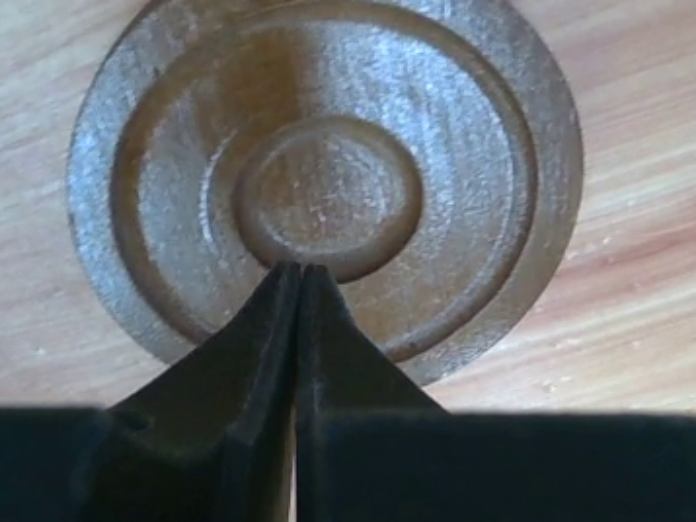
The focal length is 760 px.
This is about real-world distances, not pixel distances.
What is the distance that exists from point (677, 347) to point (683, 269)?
0.082ft

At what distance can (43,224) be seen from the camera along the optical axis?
16.7 cm

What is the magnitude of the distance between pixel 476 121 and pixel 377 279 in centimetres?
4.3

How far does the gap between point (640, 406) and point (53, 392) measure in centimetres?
15.7

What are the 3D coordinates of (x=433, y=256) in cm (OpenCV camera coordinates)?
(1.9, -0.1, 17.2)

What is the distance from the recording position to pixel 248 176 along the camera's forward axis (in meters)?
0.158

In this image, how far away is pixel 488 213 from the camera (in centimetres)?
16.7

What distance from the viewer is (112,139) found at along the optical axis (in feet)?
0.498

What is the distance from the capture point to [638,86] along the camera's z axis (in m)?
0.165

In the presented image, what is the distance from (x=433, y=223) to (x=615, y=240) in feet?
0.162

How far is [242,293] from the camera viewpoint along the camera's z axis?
0.171m

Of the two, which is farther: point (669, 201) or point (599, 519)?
point (669, 201)

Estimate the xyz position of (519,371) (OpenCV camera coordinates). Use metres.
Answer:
(0.045, 0.029, 0.205)

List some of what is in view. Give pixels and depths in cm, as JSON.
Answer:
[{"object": "dark brown coaster", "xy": [332, 145], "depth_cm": 15.7}]

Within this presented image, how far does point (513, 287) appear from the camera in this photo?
0.578 ft

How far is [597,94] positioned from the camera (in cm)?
16.4

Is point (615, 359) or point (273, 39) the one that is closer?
point (273, 39)

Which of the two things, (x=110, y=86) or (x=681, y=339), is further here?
(x=681, y=339)
